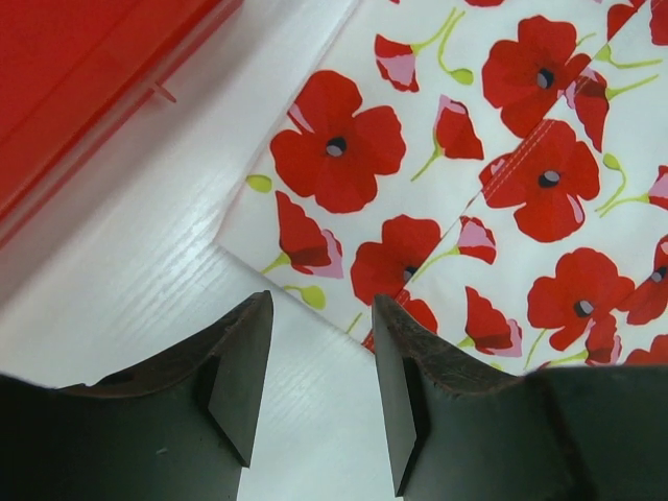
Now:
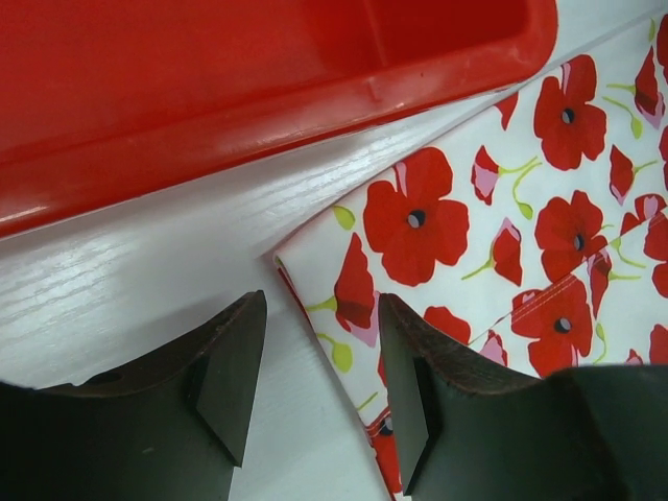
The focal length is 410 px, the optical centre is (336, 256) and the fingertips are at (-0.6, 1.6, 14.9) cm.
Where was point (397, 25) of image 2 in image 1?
out of view
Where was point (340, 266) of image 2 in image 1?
[277, 225]
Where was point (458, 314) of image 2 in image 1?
[420, 216]
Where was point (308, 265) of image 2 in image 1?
[247, 238]
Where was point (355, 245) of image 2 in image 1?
[283, 201]
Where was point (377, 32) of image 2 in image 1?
out of view
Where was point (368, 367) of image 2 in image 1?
[345, 296]
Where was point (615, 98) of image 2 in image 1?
out of view
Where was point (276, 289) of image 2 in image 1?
[231, 266]
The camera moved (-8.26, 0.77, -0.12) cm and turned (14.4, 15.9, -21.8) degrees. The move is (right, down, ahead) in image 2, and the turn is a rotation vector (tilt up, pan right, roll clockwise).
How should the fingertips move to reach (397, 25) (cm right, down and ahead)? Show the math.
In image 1: out of view, so can't triangulate
Depth ≈ 17.4 cm
Right of the camera = (x - centre x) * depth / focal length = (397 - 336) * 17.4 / 410 = 2.6 cm
Down from the camera = (y - centre y) * depth / focal length = (25 - 256) * 17.4 / 410 = -9.8 cm
From the fingertips = (right, down, depth) - fingertips = (2.6, -9.8, 17.4) - (-0.6, 1.6, 14.9) = (3.2, -11.4, 2.5) cm
Is that point where the fingertips would close? no
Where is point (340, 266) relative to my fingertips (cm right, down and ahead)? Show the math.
In image 1: (277, 225)
Lens distortion: small
Corrected for the turn = (277, 225) rotated by (-14.4, -15.9, 21.8) degrees = (152, 284)
Shift in x = 152 - 340 = -188 px
Pixels from centre = 152 - 336 = -184 px
Depth = (focal length * move right - pixels from centre * move ahead) / shift = (410 * (-8.26) - (-184) * (-0.12)) / (-188) = (-3386.6 - 22.08) / (-188) = -3408.68 / (-188) = 18.1 cm
Right of the camera = (x - centre x) * depth / focal length = (340 - 336) * 18.1 / 410 = 0.2 cm
Down from the camera = (y - centre y) * depth / focal length = (266 - 256) * 18.1 / 410 = 0.4 cm
From the fingertips = (right, down, depth) - fingertips = (0.2, 0.4, 18.1) - (-0.6, 1.6, 14.9) = (0.8, -1.2, 3.2) cm
Is that point where the fingertips would close? no
